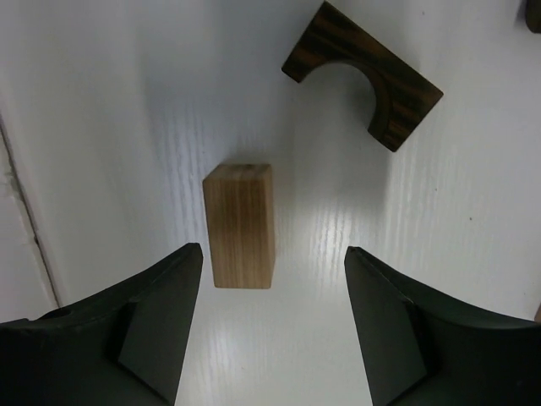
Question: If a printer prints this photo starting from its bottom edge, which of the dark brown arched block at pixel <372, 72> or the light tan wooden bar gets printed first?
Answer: the light tan wooden bar

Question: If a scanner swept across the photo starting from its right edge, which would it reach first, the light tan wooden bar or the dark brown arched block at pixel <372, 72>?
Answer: the dark brown arched block

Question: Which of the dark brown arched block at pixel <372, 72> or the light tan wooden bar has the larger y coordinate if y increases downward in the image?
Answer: the light tan wooden bar

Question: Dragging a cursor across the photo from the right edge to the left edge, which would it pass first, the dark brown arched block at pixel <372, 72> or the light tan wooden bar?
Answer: the dark brown arched block

